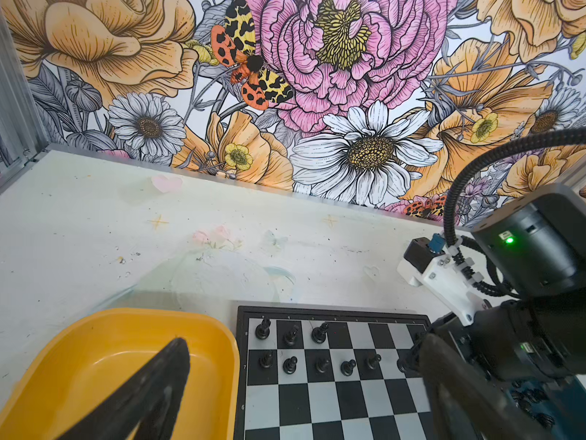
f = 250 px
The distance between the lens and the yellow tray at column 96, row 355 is 26.8 cm.
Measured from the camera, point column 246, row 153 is 52.9 cm away.
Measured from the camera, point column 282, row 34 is 39.1 cm away.
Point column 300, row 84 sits 44.3 cm from the camera.
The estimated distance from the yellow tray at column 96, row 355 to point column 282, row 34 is 46.5 cm.
